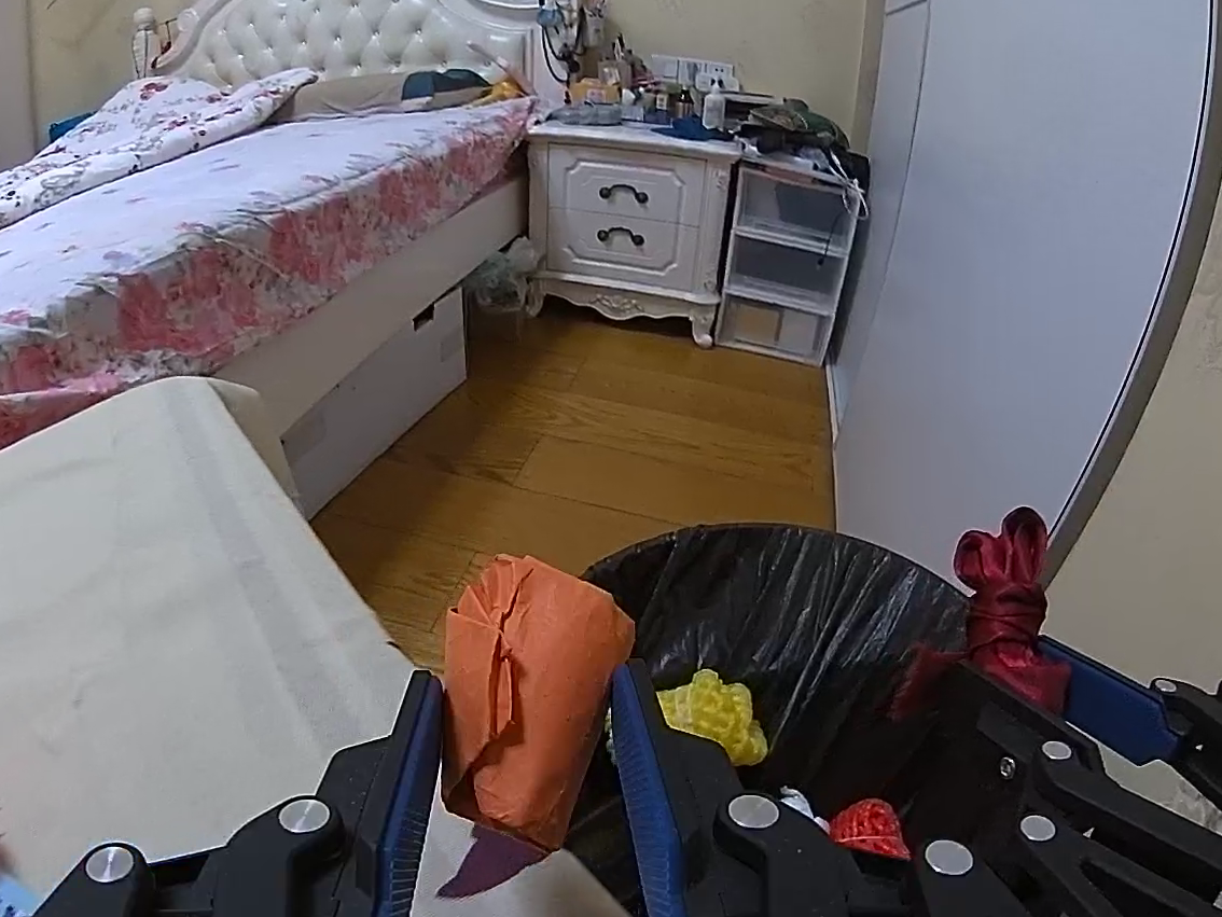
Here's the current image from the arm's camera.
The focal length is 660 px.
One statement says the floral cloth seen at (167, 271) is right of the image centre; another says it is left. Which should be accepted, the first or the second? the second
If the photo were flipped horizontally, which side would the floral cloth seen at (167, 271) be on, left or right? right
